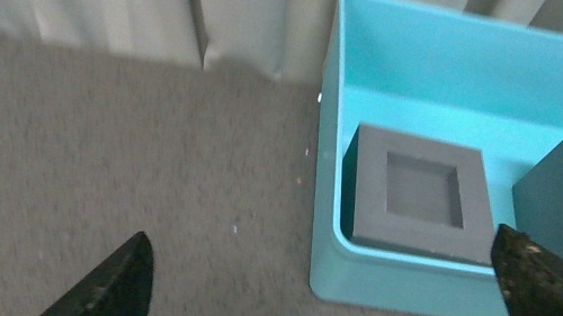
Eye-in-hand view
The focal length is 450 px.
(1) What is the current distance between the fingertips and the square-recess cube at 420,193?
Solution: roughly 221 mm
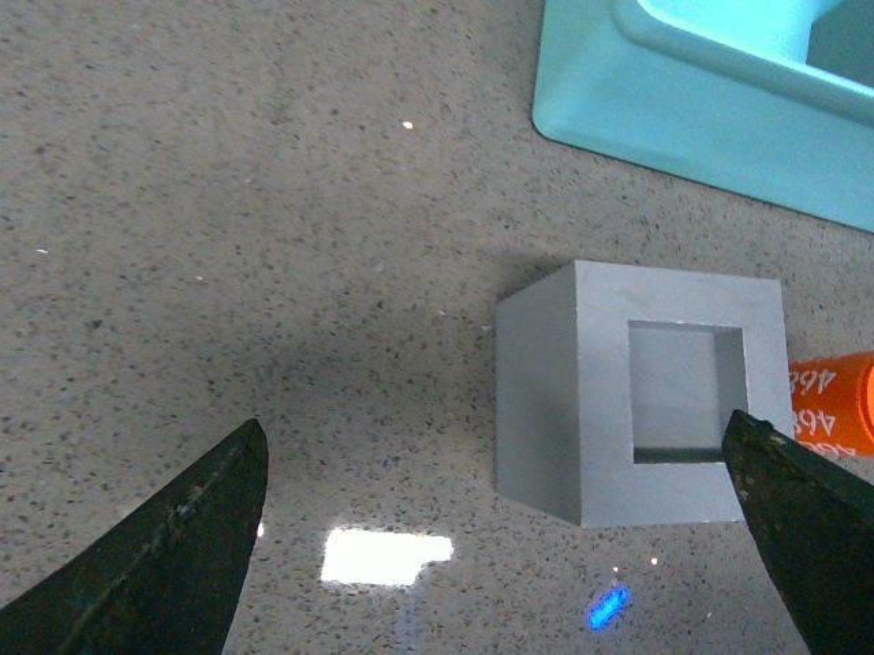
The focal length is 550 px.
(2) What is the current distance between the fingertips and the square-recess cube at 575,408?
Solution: roughly 90 mm
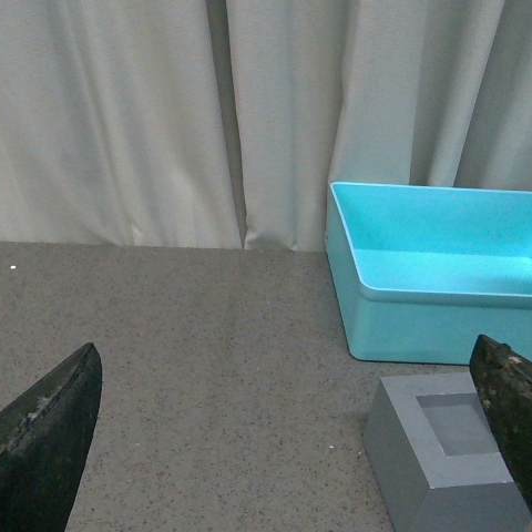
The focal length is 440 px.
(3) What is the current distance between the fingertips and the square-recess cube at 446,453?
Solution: roughly 272 mm
